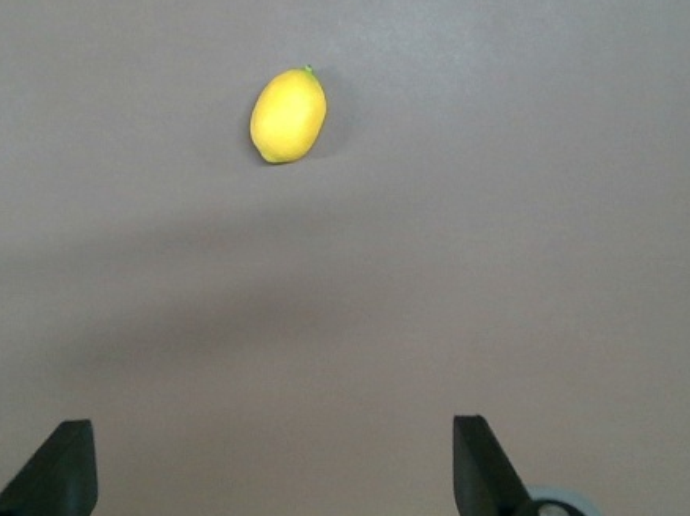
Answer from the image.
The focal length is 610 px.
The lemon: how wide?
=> Approximately 73 mm
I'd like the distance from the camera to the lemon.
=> Approximately 527 mm
